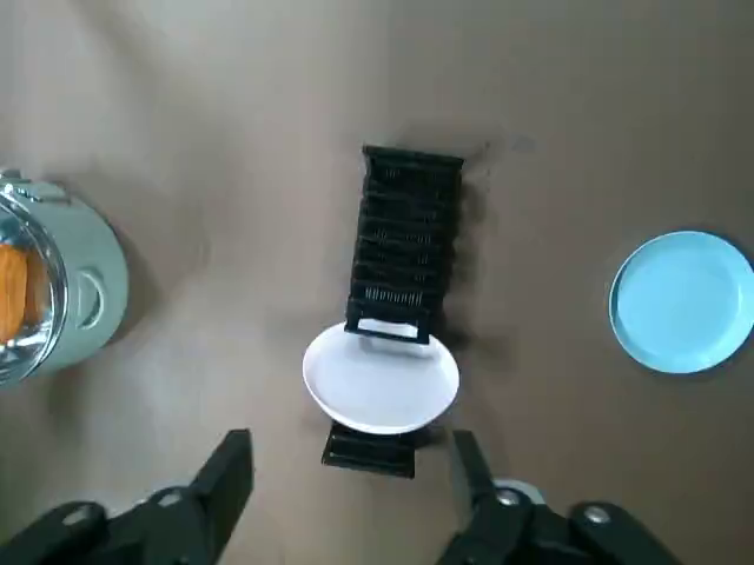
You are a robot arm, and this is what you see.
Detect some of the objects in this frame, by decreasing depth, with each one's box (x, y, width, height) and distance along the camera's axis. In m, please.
1. orange food item: [24, 251, 25, 74], 0.610 m
2. light blue plate: [609, 231, 145, 143], 0.596 m
3. black plastic dish rack: [345, 146, 119, 198], 0.579 m
4. orange food item: [0, 245, 27, 98], 0.575 m
5. light green pot: [0, 171, 128, 213], 0.548 m
6. white plate: [303, 324, 156, 110], 0.544 m

